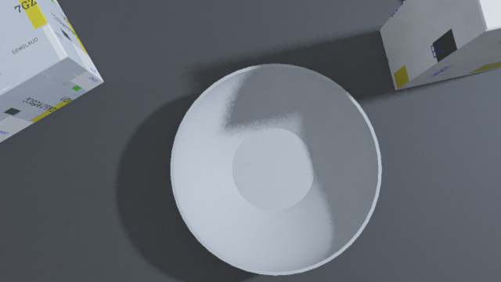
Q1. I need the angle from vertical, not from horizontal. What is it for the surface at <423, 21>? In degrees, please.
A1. 0

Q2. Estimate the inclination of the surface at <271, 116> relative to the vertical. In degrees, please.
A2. 59

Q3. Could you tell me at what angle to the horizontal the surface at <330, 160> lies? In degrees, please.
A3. 33

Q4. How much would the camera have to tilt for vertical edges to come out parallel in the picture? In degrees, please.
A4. 84

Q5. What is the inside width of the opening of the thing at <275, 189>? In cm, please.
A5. 13.2

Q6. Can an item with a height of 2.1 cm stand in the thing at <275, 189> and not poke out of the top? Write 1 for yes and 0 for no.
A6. 1

